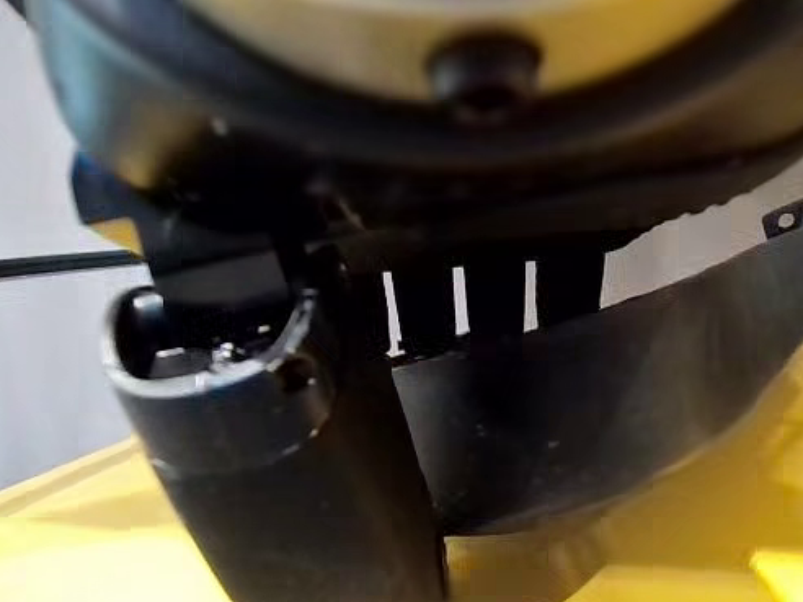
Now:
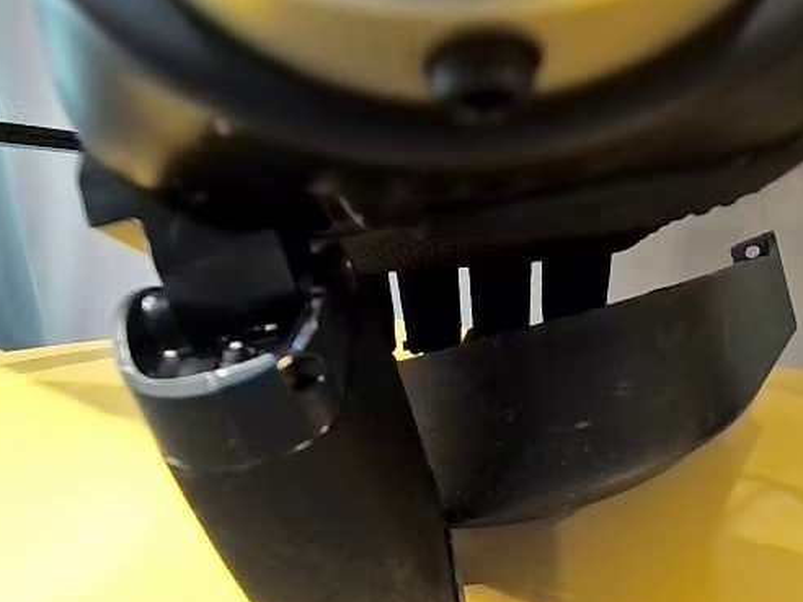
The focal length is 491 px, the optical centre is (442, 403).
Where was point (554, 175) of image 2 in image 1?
on the gripper
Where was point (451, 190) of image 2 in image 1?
on the gripper
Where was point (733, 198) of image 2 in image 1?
on the gripper
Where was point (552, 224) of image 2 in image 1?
on the gripper
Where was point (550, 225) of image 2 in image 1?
on the gripper
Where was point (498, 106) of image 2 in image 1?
on the gripper
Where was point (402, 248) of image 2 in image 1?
on the gripper
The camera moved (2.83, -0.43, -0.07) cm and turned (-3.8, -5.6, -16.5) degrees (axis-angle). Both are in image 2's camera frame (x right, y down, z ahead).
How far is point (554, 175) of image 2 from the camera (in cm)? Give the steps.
Same point in image 1: it moves with the camera, so can't triangulate
Estimated depth: about 5.5 cm
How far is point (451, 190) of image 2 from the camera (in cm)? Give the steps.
Same point in image 1: it moves with the camera, so can't triangulate
Estimated depth: about 5.5 cm
